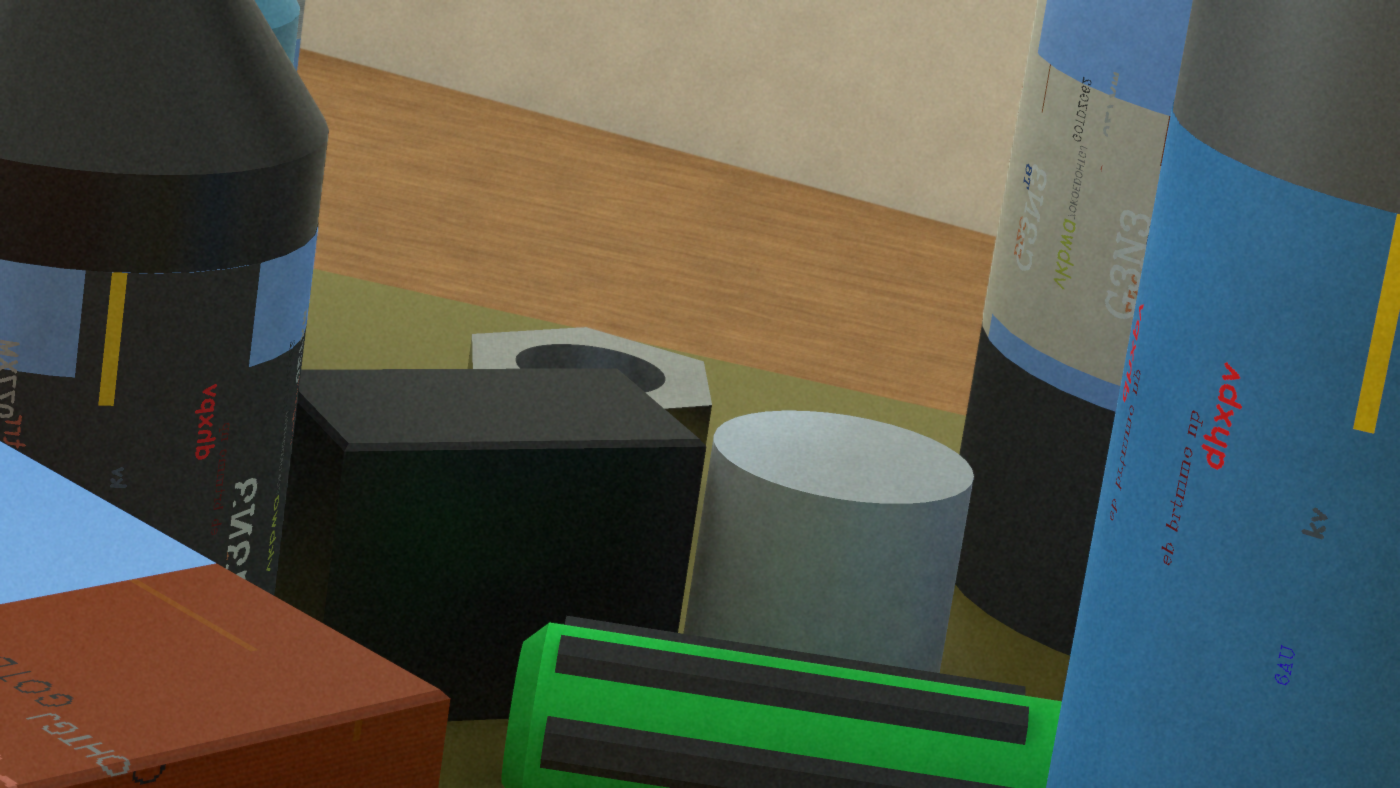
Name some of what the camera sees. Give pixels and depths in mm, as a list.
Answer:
- cylinder (830,538): 560 mm

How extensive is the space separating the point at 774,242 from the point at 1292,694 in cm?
359.3

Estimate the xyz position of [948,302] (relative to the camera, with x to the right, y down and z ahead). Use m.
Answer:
(0.238, -0.087, 3.927)

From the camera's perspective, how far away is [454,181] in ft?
13.388

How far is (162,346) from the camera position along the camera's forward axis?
1.651 ft

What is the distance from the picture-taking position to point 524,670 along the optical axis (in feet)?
1.758

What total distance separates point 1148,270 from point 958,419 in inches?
10.65

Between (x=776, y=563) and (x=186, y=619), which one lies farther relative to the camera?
(x=776, y=563)

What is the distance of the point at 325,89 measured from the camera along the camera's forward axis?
14.263ft

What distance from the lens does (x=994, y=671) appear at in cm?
62.0

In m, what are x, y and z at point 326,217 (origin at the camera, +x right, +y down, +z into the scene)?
(-0.354, -0.168, 3.898)

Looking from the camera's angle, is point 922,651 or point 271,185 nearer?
point 271,185

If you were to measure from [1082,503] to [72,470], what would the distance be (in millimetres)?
181

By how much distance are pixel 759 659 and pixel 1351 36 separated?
14.5cm

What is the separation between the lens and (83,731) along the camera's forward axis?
1.211 feet

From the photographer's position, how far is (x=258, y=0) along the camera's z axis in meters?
0.610

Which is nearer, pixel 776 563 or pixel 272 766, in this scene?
pixel 272 766

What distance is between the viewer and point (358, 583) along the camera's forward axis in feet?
1.830
